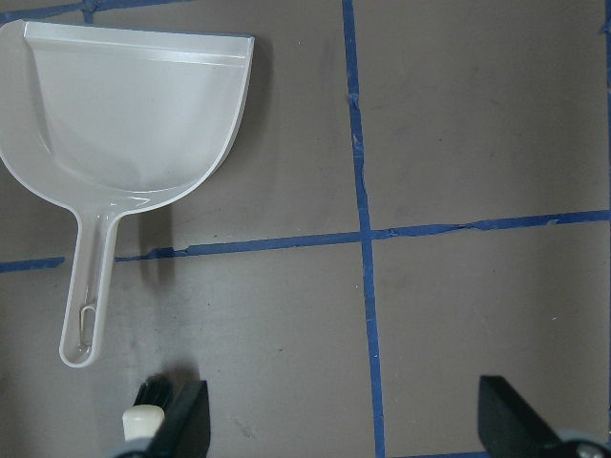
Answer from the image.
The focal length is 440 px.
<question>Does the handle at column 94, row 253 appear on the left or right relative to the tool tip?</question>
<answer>Measured against the claw, the handle lies left.</answer>
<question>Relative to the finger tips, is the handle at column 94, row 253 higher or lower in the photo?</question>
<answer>In the photo, the handle at column 94, row 253 appears higher than the finger tips.</answer>
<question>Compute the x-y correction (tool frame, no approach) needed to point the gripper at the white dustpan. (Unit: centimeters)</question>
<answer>To face the white dustpan head-on, the hand should translate 19.2 cm to the left and 13.3 cm up.</answer>
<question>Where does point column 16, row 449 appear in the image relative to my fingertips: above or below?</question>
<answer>In the image, point column 16, row 449 is below the fingertips.</answer>
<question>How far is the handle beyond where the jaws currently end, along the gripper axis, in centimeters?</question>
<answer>To be level with the handle, the gripper must still advance 21.6 cm.</answer>
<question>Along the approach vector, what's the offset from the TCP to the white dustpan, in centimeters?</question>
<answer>The forward offset of the white dustpan from the gripper's fingertips along the gripper's pointing direction is 28.0 cm.</answer>
